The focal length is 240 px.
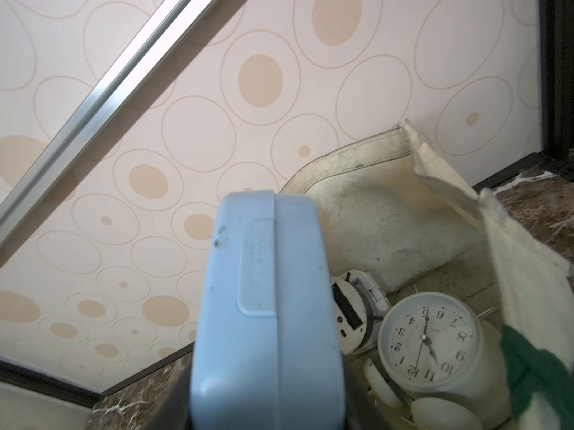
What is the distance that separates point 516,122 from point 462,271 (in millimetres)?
230

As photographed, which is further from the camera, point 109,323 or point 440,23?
point 109,323

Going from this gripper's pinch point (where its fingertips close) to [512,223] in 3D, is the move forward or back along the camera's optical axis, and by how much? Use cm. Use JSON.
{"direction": "forward", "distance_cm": 5.9}

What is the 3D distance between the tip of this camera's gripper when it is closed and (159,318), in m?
0.567

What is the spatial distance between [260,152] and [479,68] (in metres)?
0.311

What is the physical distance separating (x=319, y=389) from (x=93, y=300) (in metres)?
0.619

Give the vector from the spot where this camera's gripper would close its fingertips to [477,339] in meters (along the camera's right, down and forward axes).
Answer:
(0.175, 0.053, 0.134)

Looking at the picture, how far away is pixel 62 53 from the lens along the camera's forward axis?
260 mm

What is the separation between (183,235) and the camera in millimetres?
432

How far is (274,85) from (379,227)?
244 millimetres

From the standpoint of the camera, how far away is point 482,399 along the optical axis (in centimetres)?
21.9

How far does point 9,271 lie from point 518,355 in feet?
2.307

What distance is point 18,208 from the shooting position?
0.315 metres

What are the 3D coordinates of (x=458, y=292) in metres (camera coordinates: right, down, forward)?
(0.221, 0.094, 0.334)

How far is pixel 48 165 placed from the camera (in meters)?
0.292

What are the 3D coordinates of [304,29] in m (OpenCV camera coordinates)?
(0.020, -0.206, 0.288)

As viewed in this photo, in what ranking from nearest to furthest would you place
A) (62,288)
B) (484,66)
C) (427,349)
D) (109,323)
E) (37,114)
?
(427,349), (37,114), (484,66), (62,288), (109,323)

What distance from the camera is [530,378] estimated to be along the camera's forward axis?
0.120 metres

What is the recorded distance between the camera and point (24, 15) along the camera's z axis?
0.780 feet

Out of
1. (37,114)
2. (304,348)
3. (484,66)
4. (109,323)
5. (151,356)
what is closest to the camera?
(304,348)

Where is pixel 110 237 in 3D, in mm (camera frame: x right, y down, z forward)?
(-321, 38, 411)

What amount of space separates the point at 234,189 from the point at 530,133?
1.529 feet

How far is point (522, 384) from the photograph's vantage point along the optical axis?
12.1cm

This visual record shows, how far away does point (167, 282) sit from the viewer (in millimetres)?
491

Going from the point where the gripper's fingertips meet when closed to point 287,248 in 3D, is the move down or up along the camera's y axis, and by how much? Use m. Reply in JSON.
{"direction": "up", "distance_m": 0.039}

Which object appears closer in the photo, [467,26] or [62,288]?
[467,26]

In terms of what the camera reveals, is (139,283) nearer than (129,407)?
Yes
